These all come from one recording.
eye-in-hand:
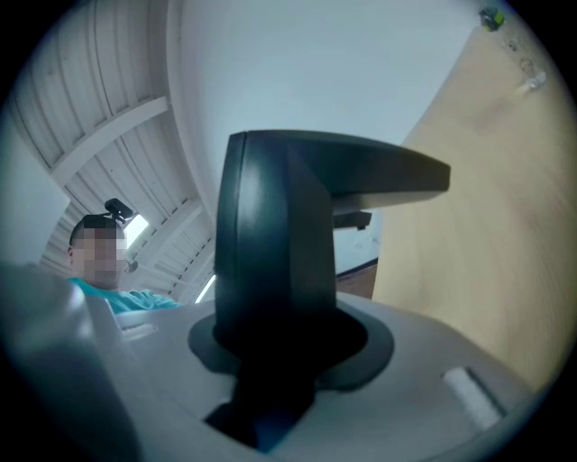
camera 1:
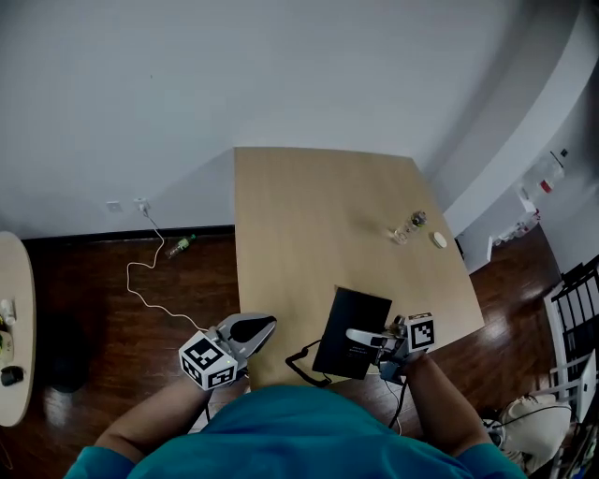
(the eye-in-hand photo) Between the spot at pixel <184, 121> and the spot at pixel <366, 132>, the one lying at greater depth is the spot at pixel <184, 121>.
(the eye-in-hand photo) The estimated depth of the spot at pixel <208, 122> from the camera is 2.9 feet.
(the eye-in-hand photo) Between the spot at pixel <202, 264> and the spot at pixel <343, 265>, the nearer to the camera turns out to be the spot at pixel <343, 265>.
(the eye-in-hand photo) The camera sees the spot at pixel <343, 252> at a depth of 4.8 feet.
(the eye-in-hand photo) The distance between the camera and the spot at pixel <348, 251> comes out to 4.6 feet.
